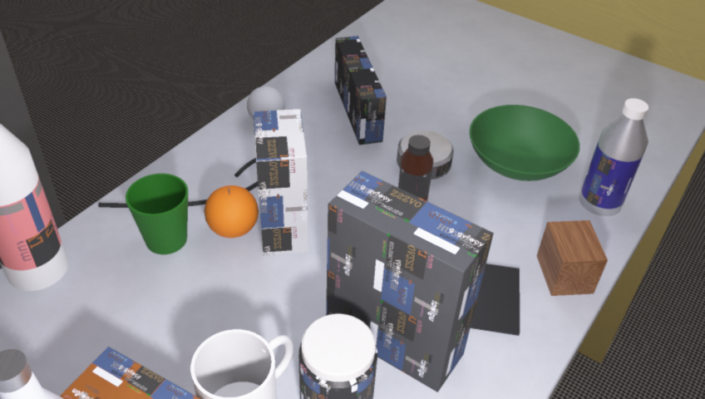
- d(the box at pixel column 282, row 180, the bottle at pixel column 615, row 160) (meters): 0.455
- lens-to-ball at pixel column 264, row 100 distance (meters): 1.136
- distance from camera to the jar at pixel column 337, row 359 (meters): 0.734
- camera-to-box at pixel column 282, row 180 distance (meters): 0.886
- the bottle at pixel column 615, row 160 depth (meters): 0.984
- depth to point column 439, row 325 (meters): 0.757
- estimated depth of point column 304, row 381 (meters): 0.756
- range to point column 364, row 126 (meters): 1.126
